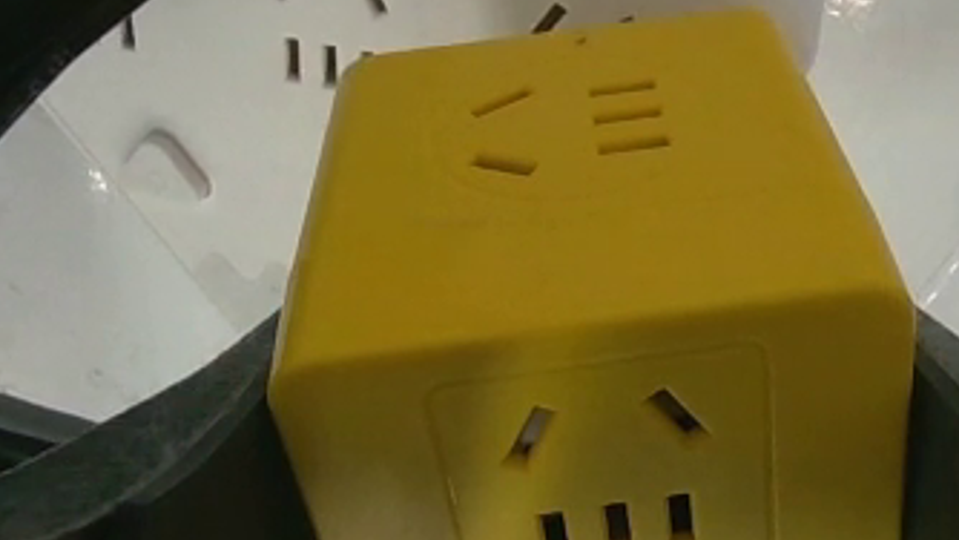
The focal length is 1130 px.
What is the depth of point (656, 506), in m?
0.109
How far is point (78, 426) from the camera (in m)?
0.363
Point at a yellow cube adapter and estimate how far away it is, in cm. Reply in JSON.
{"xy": [590, 389], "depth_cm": 10.1}
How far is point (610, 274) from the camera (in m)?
0.103
